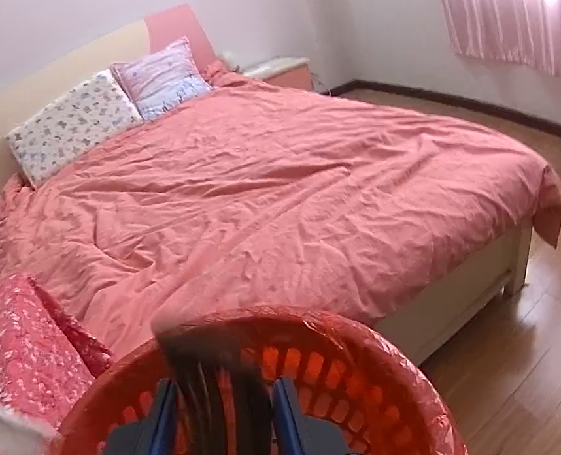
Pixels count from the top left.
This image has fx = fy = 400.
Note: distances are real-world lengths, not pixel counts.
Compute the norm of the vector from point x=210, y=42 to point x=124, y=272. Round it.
197cm
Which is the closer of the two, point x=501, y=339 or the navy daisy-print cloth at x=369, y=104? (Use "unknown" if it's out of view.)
unknown
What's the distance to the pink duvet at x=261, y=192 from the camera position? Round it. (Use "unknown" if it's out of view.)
99cm
